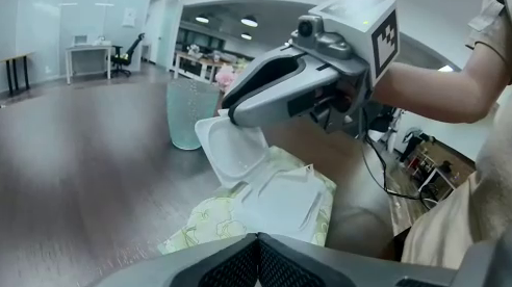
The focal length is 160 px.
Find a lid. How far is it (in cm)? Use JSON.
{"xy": [233, 150], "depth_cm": 14.0}
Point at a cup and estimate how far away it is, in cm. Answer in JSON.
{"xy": [192, 100], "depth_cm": 19.7}
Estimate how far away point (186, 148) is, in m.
0.242
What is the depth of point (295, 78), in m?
0.126
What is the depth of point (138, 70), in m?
3.586
